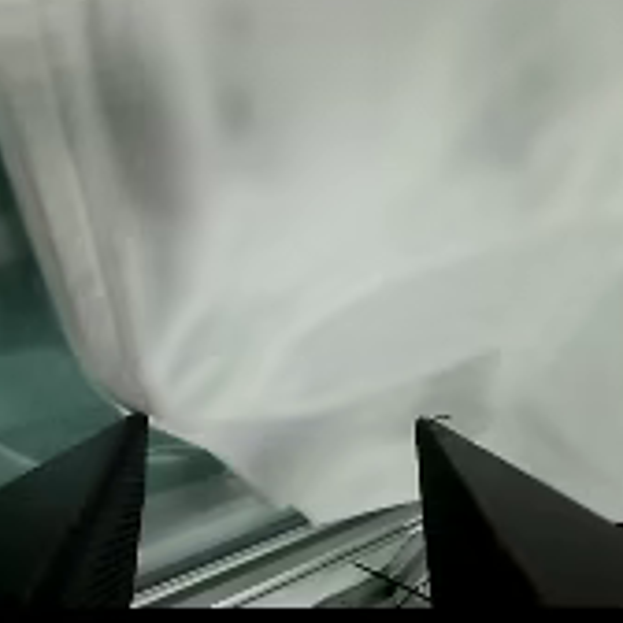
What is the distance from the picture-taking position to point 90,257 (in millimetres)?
152

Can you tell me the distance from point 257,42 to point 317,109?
2.3 cm

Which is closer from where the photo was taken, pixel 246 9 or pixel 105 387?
pixel 246 9

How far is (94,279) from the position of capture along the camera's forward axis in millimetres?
157

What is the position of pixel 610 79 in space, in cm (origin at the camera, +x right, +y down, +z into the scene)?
(7.1, -5.5, 21.3)

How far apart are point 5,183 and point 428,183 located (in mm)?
99

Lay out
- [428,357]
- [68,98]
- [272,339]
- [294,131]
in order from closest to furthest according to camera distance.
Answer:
[68,98] < [294,131] < [272,339] < [428,357]

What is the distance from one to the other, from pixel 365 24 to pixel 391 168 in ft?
0.135

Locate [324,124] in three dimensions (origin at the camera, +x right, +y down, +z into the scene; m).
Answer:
(0.002, -0.034, 0.162)

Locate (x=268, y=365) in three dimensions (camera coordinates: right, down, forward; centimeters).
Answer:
(-1.0, 1.3, 21.7)

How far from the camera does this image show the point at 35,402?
172 millimetres

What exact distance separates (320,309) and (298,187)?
47 millimetres

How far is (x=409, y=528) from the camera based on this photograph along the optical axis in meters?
0.368

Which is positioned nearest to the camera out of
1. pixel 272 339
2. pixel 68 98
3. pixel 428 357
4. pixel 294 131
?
pixel 68 98

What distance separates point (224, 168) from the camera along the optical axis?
0.155 meters

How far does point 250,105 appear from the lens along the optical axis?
0.484 ft

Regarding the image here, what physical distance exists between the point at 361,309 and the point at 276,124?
0.078m

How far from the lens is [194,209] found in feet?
0.520

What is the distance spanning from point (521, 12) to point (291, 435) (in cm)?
12.9

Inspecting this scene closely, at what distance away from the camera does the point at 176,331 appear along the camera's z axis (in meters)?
0.184

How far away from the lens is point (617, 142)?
240 mm

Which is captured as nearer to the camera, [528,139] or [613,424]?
[528,139]
